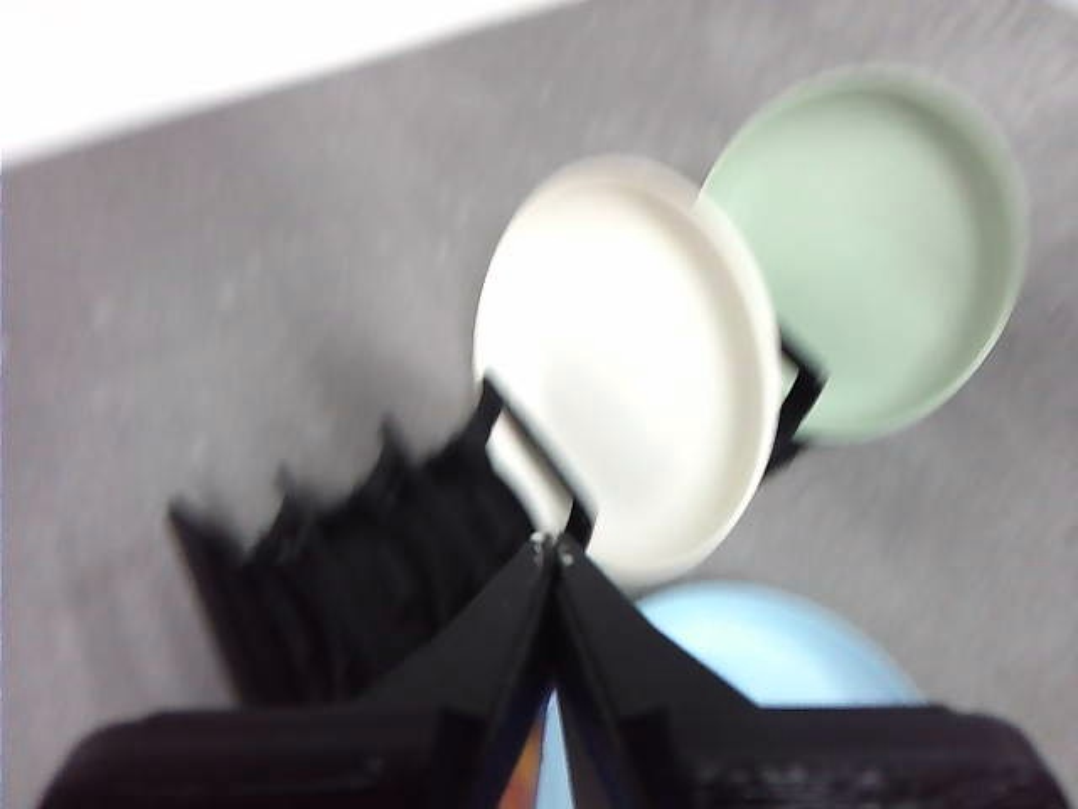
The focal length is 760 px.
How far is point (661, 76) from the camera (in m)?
0.708
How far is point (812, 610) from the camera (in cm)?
41.8
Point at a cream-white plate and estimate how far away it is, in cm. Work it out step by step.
Location: (634, 363)
Endpoints: (531, 192), (742, 511)
Size in pixels = √((742 − 531)² + (511 − 192)²) = 382 px
Real size ≈ 18.9 cm
Distance = focal length × real size ÷ size in pixels = 760 × 18.9 ÷ 382 = 37.6 cm
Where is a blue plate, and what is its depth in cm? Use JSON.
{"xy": [775, 649], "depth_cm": 40.5}
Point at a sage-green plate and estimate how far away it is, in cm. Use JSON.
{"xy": [876, 245], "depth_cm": 43.4}
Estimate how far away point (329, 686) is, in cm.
36.8
